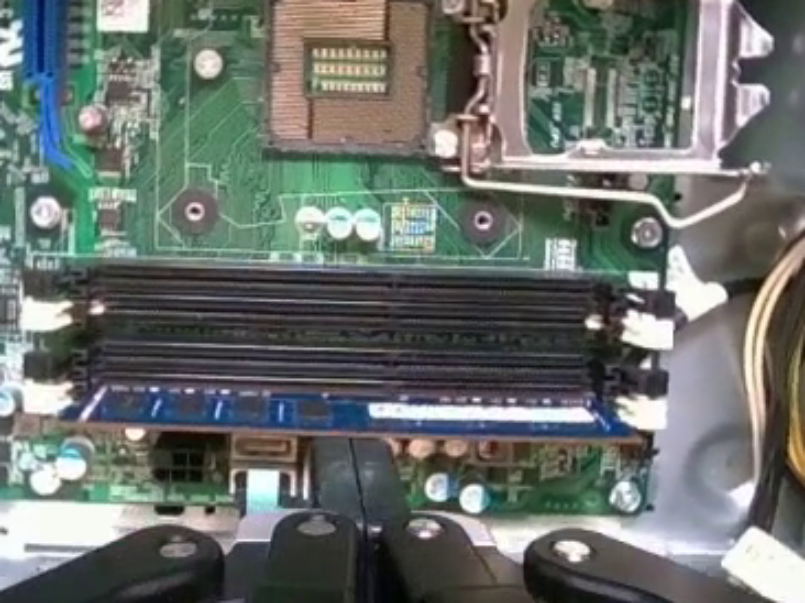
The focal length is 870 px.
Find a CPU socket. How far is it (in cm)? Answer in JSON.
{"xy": [342, 67], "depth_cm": 22.2}
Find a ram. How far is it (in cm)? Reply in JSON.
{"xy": [342, 414], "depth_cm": 21.2}
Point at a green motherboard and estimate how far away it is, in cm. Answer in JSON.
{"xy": [196, 170], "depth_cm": 22.6}
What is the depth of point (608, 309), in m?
0.219
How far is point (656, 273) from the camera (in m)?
0.229
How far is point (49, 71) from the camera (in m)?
0.213
